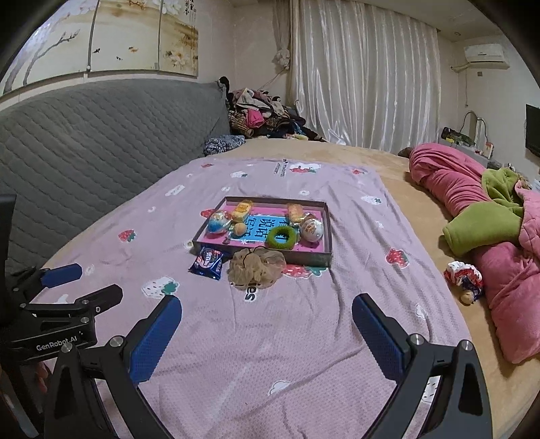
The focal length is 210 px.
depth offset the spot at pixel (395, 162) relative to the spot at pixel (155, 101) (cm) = 34
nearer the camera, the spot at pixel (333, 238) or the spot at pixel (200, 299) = spot at pixel (200, 299)
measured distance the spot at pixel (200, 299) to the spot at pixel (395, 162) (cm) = 144
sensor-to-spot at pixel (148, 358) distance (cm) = 7
